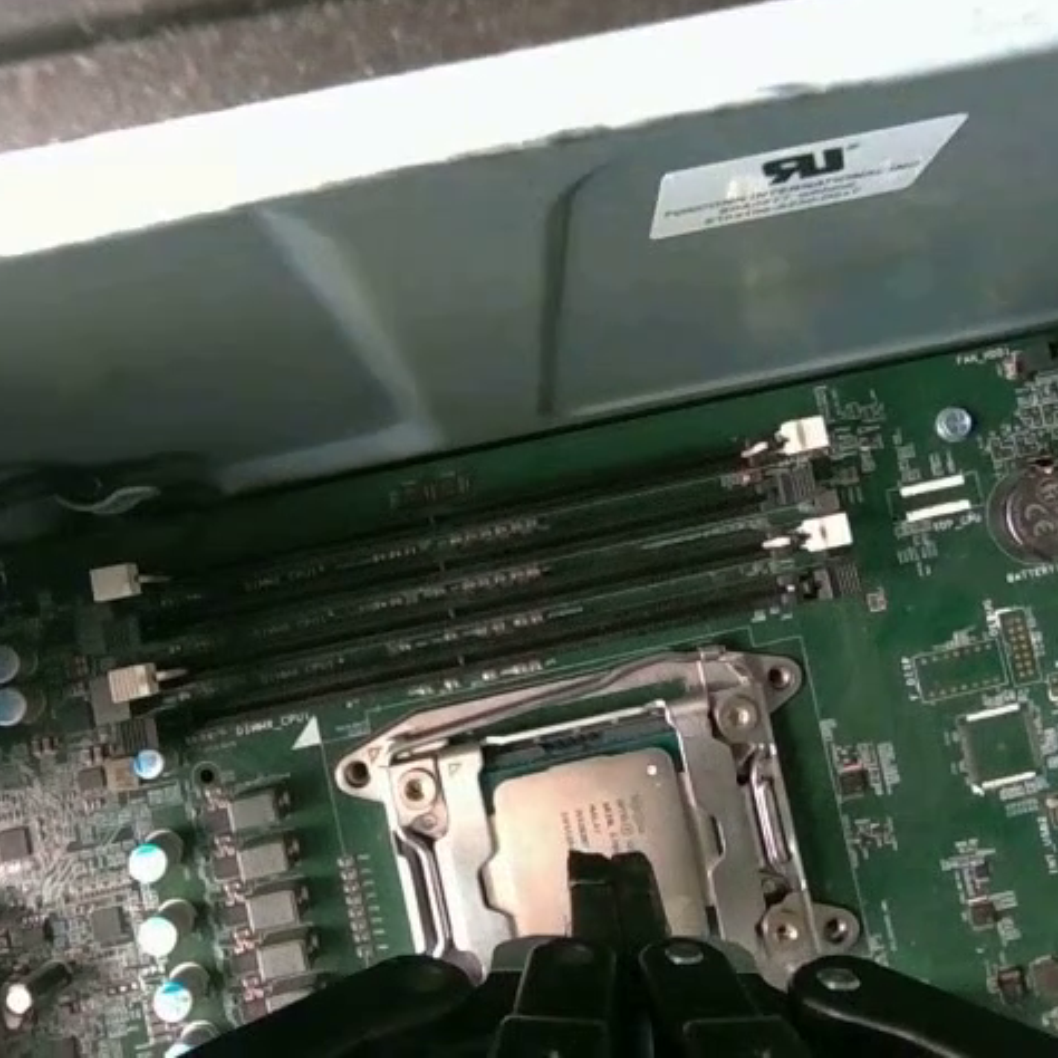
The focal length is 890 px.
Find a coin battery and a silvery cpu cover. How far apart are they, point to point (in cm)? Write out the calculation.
Coin battery: pixel (1032, 516), depth ≈ 19.3 cm
Silvery cpu cover: pixel (742, 764), depth ≈ 19.0 cm
Difference across the image ≈ 8.4 cm
Depth difference = 19.3 - 19.0 = 0.3 cm
Distance = √(difference across the image² + depth difference²) = √(8.4² + 0.3²) = 8.4 cm
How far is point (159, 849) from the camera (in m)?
0.18
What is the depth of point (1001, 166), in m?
0.10
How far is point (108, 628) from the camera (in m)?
0.17
